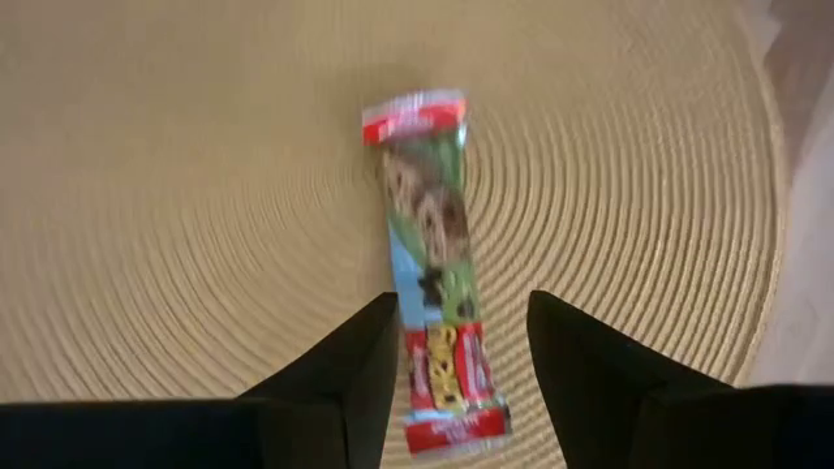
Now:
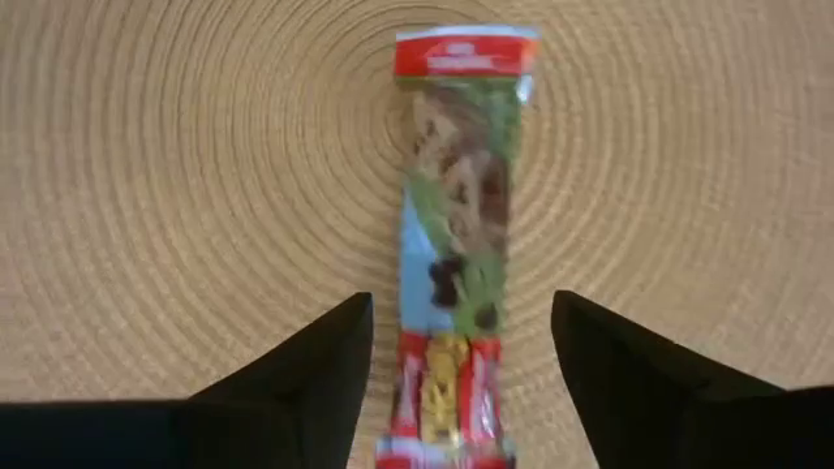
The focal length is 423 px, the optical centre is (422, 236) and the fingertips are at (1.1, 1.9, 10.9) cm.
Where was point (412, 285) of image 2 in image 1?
[407, 295]
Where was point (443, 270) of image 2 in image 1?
[428, 280]
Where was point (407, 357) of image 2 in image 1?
[414, 348]
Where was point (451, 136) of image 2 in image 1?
[415, 180]
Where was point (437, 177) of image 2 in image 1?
[410, 214]
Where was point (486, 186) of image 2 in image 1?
[447, 212]
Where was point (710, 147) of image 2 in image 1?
[611, 150]
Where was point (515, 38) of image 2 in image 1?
[449, 102]
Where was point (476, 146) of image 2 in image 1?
[435, 184]
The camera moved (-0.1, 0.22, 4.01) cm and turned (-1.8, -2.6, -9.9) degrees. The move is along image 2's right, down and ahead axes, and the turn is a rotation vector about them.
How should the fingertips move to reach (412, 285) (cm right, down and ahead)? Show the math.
In image 1: (407, 295)
Lens distortion: small
Corrected for the turn = (407, 295) rotated by (1.8, 2.6, 9.9) degrees = (417, 280)
Shift in x = 417 − 412 = 5 px, too small to triangulate
Depth ≈ 12.3 cm
Right of the camera = (x − centre x) × depth ÷ focal length = (412 − 422) × 12.3 ÷ 423 = -0.3 cm
Down from the camera = (y − centre y) × depth ÷ focal length = (285 − 236) × 12.3 ÷ 423 = 1.4 cm
Offset = (right, down, depth) − fingertips = (-0.3, 1.4, 12.3) − (1.1, 1.9, 10.9) = (-1.4, -0.5, 1.4) cm
Between the fingers? maybe
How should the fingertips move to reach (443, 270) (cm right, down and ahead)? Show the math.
In image 1: (428, 280)
Lens distortion: small
Corrected for the turn = (428, 280) rotated by (1.8, 2.6, 9.9) degrees = (441, 269)
Shift in x = 441 − 443 = -2 px, too small to triangulate
Depth ≈ 12.1 cm
Right of the camera = (x − centre x) × depth ÷ focal length = (443 − 422) × 12.1 ÷ 423 = 0.6 cm
Down from the camera = (y − centre y) × depth ÷ focal length = (270 − 236) × 12.1 ÷ 423 = 1.0 cm
Offset = (right, down, depth) − fingertips = (0.6, 1.0, 12.1) − (1.1, 1.9, 10.9) = (-0.5, -0.9, 1.2) cm
Between the fingers? maybe
